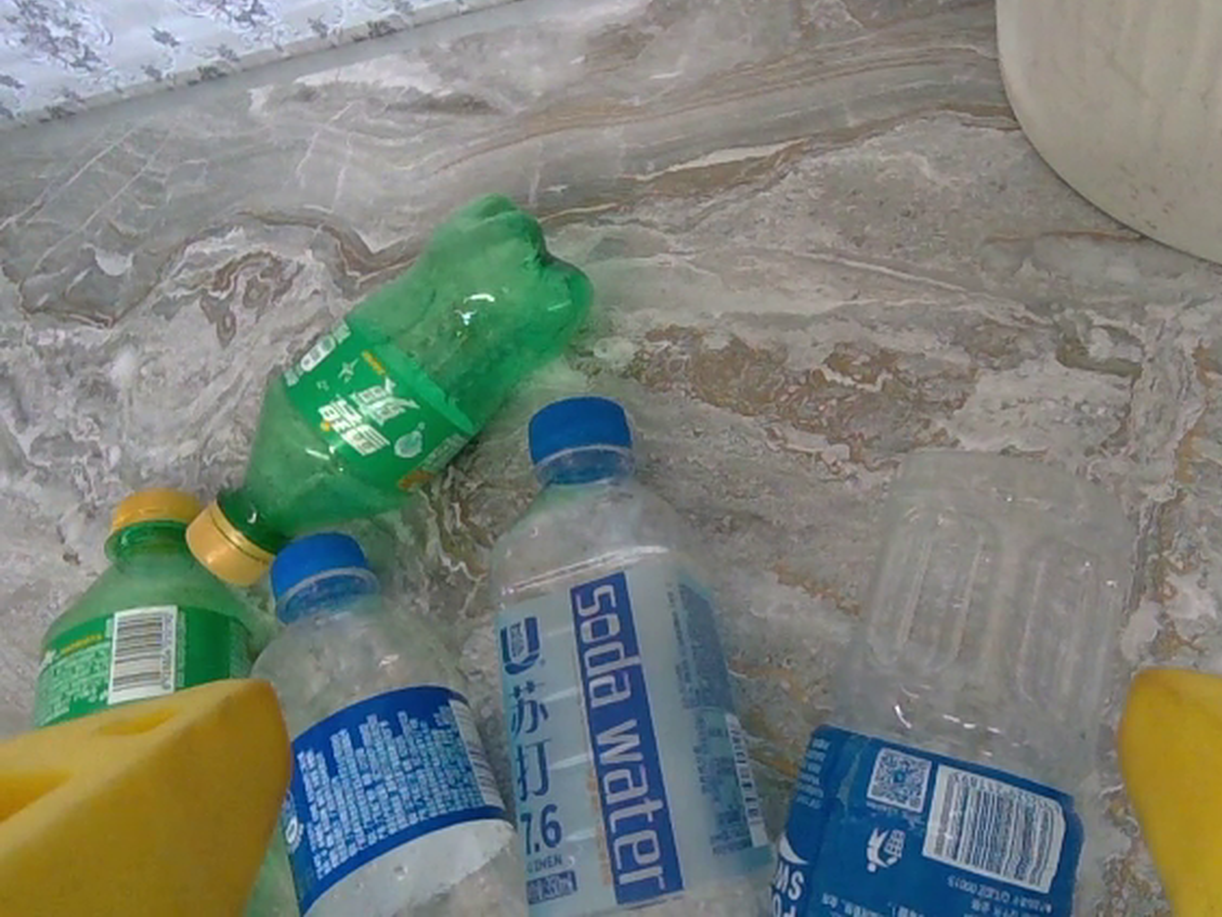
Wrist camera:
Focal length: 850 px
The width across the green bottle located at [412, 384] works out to 6 centimetres.
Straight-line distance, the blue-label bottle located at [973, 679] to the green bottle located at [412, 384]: 19 centimetres.
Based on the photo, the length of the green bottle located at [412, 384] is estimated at 15 centimetres.
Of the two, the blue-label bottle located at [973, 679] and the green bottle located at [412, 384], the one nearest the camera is the blue-label bottle.
